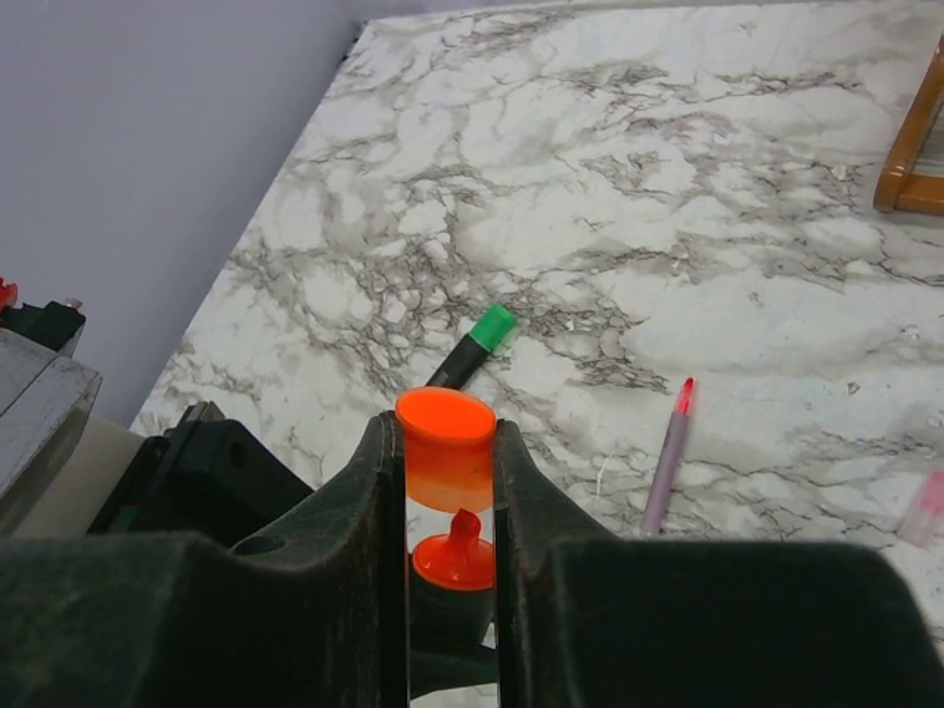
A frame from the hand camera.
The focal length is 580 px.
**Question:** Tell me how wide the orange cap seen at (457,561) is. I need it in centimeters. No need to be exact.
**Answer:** 2

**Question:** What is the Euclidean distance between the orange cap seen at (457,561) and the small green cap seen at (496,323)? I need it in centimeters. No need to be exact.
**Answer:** 31

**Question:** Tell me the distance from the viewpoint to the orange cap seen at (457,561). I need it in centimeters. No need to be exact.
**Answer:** 16

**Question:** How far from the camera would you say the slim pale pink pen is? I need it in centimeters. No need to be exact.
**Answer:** 36

